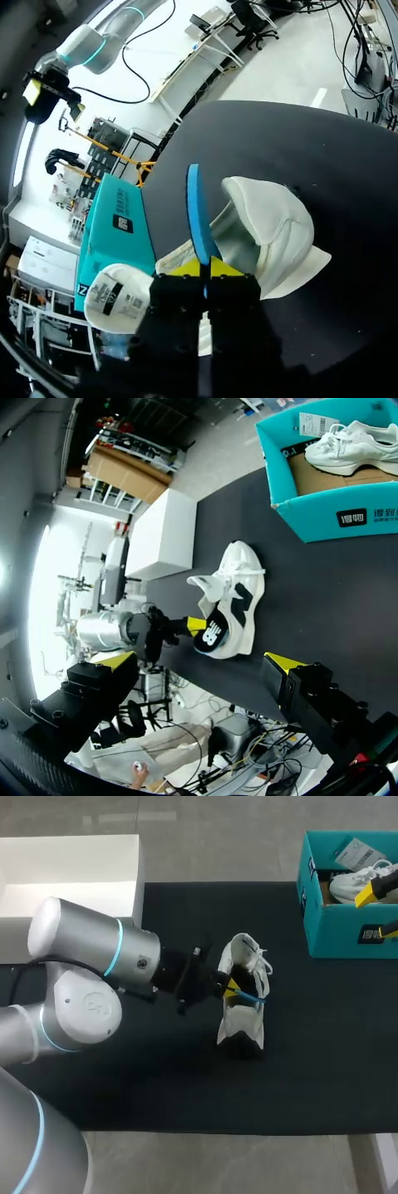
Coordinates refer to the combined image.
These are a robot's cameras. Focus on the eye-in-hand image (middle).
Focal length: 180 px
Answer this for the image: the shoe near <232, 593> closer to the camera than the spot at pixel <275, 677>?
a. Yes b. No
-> b. No
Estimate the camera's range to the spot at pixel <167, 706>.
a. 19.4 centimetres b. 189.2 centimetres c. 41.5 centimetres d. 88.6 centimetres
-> b. 189.2 centimetres
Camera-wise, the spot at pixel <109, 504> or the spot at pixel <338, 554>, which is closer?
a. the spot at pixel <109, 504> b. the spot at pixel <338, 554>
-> b. the spot at pixel <338, 554>
